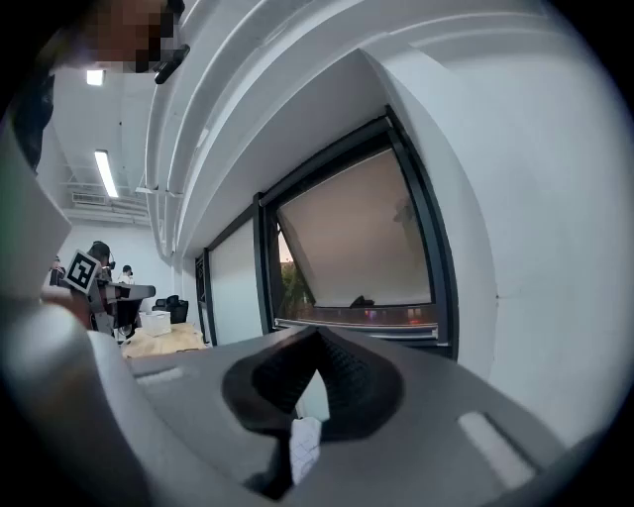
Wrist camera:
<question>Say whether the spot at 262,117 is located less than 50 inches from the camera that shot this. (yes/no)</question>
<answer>Yes</answer>
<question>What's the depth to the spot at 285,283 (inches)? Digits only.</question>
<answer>40</answer>
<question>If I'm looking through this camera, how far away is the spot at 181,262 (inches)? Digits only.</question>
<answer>96</answer>
